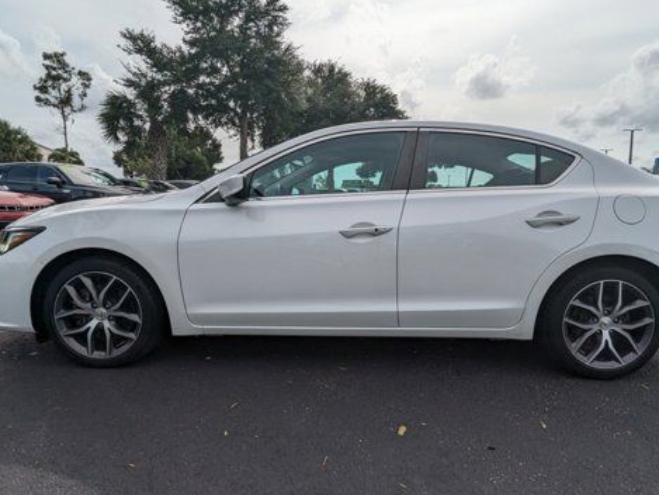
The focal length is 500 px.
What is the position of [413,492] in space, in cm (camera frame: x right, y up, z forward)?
(36, -104, 209)

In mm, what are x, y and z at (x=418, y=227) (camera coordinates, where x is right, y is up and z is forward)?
(534, 122, 3004)

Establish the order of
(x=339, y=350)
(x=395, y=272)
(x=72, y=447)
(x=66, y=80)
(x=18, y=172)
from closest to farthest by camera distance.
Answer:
(x=72, y=447) < (x=395, y=272) < (x=339, y=350) < (x=18, y=172) < (x=66, y=80)

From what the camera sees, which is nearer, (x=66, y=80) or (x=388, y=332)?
(x=388, y=332)

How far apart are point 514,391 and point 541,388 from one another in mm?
177

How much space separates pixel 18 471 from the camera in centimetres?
229

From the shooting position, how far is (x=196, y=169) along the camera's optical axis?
39.7 m

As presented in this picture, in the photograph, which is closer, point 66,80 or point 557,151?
point 557,151

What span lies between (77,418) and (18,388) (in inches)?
26.0

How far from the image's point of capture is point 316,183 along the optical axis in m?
3.23

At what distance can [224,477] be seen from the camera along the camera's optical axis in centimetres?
222

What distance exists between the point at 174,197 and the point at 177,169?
36784 millimetres

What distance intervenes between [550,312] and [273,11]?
27585mm

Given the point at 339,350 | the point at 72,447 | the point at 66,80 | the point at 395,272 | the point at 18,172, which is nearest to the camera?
the point at 72,447

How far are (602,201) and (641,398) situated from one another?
1187mm

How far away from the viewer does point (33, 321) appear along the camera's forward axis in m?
3.37

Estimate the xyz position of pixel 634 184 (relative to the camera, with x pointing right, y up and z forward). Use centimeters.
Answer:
(191, 39, 308)

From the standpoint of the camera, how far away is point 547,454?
2343mm

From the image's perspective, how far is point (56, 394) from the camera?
119 inches

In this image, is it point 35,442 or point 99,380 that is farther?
point 99,380

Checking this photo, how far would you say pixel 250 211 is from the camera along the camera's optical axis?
125 inches

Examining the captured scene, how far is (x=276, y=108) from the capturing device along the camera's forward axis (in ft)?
88.9

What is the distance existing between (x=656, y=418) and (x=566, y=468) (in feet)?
2.72
